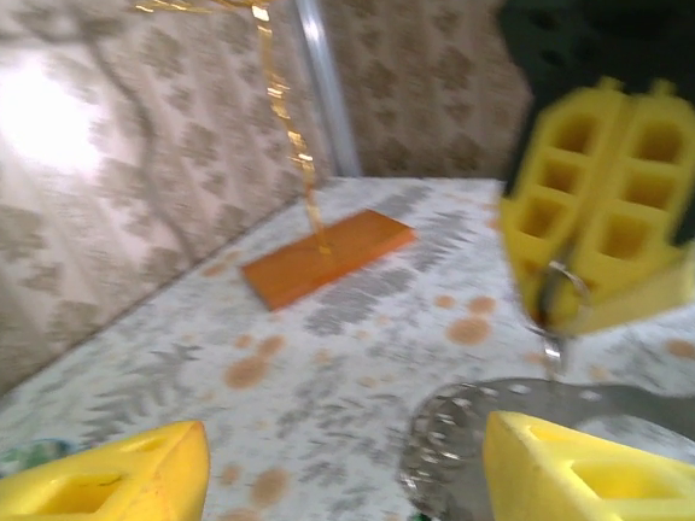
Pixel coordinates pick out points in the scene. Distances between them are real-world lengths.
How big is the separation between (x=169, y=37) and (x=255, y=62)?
0.156m

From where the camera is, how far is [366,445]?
35.3 cm

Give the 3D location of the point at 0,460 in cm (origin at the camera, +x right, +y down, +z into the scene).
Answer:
(-27.3, 15.7, 35.8)

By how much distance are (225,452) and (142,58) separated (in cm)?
53.5

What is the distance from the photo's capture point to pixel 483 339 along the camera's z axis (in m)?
0.424

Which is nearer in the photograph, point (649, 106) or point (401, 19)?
point (649, 106)

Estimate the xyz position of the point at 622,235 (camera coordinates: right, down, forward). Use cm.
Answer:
(7.0, -0.6, 12.0)

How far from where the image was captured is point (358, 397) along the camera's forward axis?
39.9 centimetres

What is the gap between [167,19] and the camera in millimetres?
655

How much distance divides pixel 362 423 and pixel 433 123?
0.578m

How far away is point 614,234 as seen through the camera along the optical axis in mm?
121

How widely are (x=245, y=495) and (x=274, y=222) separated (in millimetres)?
518

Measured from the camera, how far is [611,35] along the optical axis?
12.9 cm

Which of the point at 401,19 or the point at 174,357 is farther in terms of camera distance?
the point at 401,19

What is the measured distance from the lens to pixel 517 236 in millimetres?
134

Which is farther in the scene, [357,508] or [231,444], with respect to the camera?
[231,444]

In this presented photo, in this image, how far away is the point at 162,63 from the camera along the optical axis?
0.658 meters
